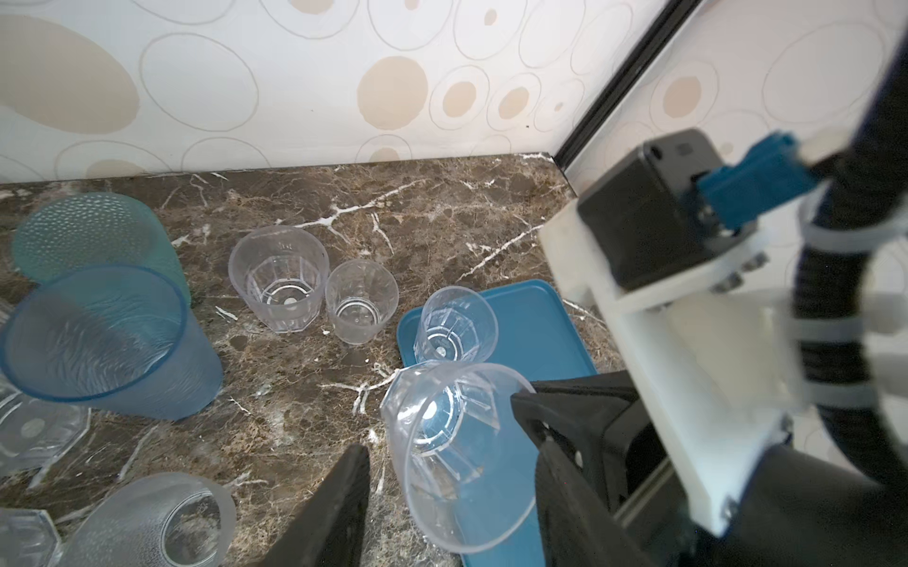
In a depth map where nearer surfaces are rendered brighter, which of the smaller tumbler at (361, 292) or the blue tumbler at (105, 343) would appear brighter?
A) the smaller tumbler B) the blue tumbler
B)
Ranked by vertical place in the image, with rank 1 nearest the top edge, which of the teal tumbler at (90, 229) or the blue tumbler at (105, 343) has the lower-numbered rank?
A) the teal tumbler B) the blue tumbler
A)
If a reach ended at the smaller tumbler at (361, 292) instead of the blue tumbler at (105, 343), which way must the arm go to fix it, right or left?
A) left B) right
A)
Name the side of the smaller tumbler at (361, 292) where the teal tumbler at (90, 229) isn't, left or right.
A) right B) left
A)
